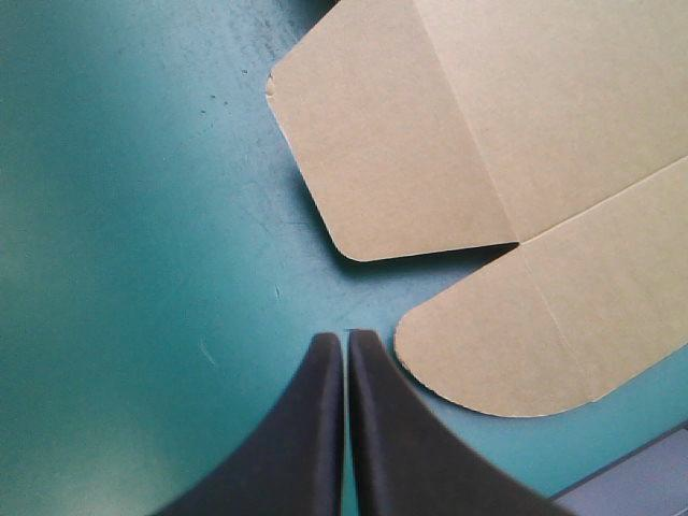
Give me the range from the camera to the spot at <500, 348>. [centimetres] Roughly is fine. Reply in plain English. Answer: Maybe 29 centimeters.
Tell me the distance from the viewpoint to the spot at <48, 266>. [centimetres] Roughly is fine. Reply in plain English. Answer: It's about 34 centimeters away.
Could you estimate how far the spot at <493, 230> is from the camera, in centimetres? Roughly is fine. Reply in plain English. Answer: The spot at <493, 230> sits about 28 centimeters away.
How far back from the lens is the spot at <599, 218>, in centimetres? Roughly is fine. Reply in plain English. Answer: It's 29 centimeters away.
